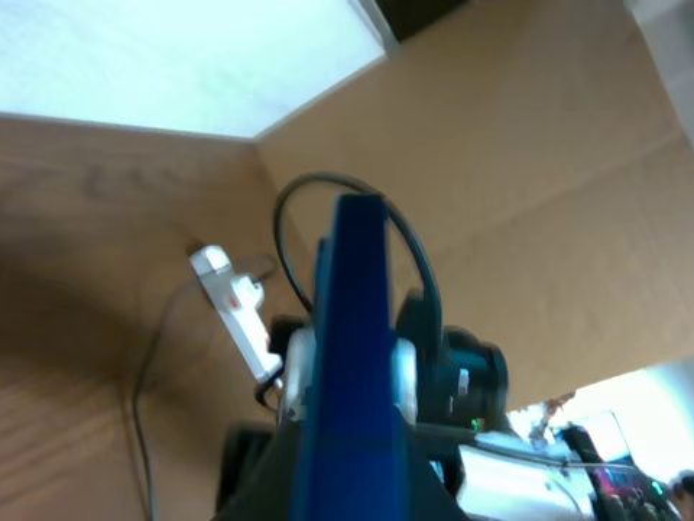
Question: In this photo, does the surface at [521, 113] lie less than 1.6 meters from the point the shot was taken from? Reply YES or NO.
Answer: YES

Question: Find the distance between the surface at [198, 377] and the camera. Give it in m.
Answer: 0.592 meters

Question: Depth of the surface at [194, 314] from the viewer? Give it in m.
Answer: 0.637 meters

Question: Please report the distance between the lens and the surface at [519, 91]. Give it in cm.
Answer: 89.7 centimeters

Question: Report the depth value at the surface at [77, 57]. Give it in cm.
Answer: 47.3 centimeters

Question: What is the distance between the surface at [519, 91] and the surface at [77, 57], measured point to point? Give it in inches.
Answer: 29.4 inches

